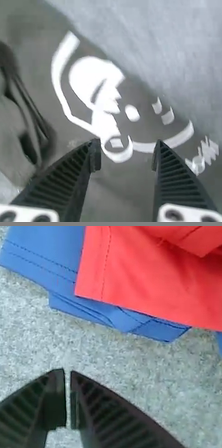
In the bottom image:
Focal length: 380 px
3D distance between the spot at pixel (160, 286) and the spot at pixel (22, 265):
0.086 m
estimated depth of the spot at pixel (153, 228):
0.182 m
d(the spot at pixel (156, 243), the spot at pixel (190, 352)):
0.078 m
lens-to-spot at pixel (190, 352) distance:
0.242 m
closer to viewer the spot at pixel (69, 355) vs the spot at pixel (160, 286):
the spot at pixel (160, 286)
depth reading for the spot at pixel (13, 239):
0.225 m
